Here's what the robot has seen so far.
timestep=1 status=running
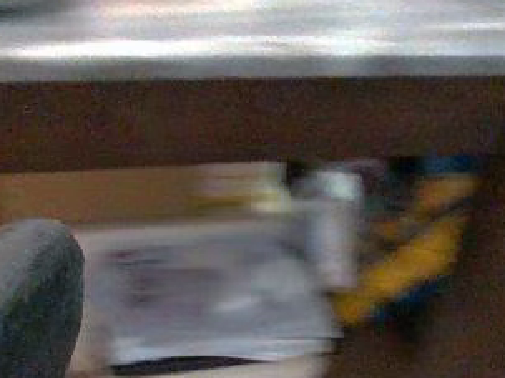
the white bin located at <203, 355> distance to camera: 88cm
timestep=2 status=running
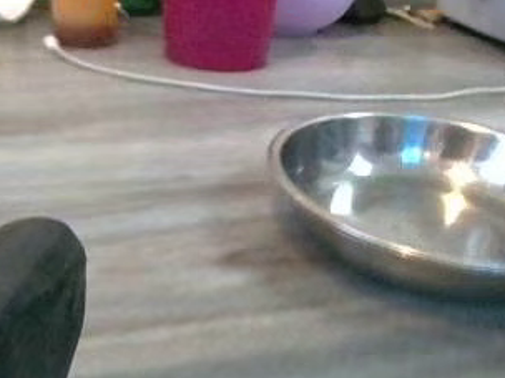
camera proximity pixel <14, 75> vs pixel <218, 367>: pixel <218, 367>
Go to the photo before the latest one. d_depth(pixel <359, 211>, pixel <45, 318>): 98cm
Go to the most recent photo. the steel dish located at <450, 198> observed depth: 33cm
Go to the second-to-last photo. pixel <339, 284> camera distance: 105cm
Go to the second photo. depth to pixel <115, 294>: 25cm
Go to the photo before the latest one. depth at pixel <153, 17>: 52cm
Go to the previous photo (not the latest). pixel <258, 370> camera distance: 91cm
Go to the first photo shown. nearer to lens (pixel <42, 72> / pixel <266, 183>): pixel <42, 72>
